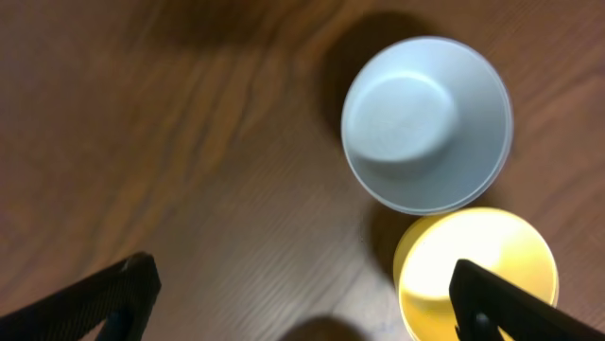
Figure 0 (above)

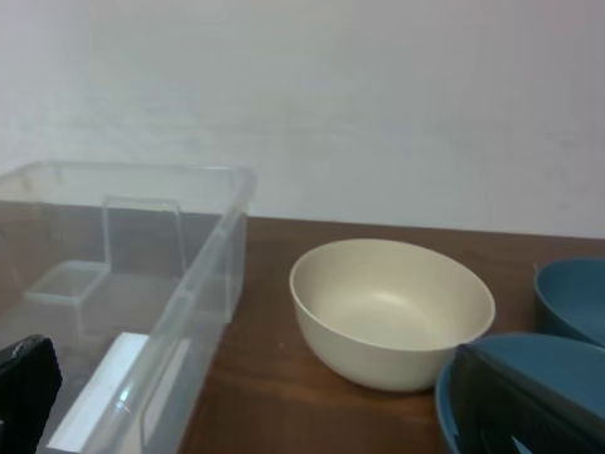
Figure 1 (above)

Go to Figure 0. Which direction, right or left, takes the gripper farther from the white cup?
left
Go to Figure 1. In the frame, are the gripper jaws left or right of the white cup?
left
